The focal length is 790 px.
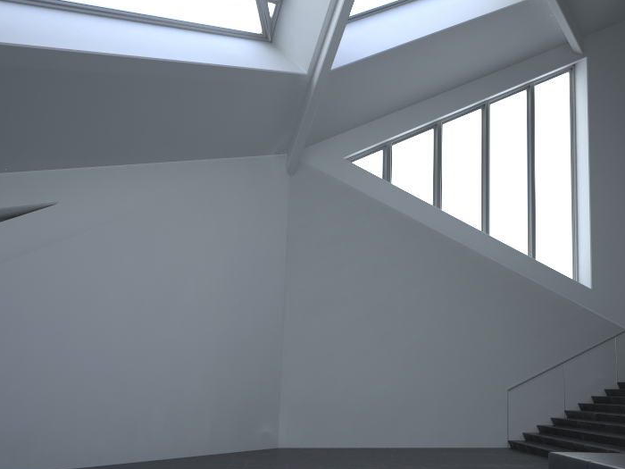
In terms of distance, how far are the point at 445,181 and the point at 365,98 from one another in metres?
3.14

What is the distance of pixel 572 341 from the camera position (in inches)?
714

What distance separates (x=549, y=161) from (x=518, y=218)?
5.91ft

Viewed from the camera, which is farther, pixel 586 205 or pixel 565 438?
pixel 586 205

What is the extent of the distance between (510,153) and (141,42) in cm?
1055

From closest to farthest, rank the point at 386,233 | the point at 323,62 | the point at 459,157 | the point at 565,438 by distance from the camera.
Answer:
the point at 323,62, the point at 565,438, the point at 386,233, the point at 459,157

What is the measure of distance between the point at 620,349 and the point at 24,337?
1378cm

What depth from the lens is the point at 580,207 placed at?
759 inches

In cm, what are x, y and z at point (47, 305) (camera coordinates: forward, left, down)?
(1088, 357, 97)

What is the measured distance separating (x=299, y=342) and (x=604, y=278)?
783cm

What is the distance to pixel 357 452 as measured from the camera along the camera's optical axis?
49.0 feet

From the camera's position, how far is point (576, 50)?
63.7 ft

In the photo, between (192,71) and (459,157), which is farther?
(459,157)

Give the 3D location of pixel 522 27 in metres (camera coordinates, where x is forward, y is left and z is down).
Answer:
(17.86, -4.76, -4.68)

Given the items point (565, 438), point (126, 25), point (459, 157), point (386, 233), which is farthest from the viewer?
point (459, 157)

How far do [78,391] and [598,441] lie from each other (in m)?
9.10

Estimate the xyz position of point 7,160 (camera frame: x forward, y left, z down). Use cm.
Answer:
(1064, 398, -96)

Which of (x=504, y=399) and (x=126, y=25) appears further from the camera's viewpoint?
(x=504, y=399)

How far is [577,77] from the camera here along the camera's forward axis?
20.0m

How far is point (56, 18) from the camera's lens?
1065cm

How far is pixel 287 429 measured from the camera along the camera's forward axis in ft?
51.5

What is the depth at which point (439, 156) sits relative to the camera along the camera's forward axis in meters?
18.4

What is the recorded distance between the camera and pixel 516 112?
766 inches
